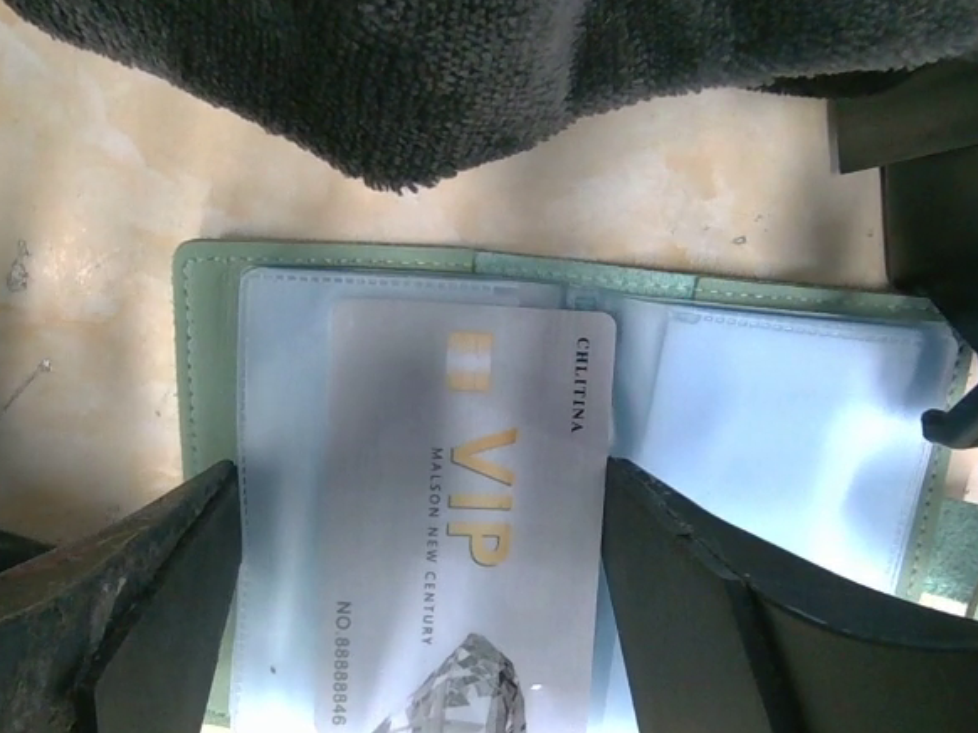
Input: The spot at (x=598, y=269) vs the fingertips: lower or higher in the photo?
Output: Higher
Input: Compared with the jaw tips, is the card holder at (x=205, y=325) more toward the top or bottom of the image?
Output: Top
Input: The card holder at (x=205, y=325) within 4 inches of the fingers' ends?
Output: Yes
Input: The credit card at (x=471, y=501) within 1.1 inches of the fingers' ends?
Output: Yes
